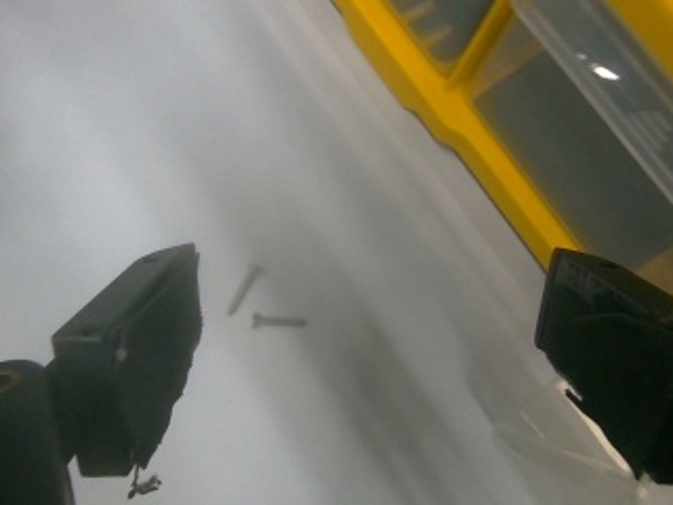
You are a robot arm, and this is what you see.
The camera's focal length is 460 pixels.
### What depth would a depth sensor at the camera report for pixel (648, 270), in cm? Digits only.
17.0

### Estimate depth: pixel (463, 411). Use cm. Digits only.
20.7

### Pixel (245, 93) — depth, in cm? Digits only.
22.4

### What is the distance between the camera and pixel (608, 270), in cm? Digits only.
8.3

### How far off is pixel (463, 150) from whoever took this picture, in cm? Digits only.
21.3

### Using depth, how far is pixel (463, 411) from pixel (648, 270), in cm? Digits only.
9.4

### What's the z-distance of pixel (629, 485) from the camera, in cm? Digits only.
20.8

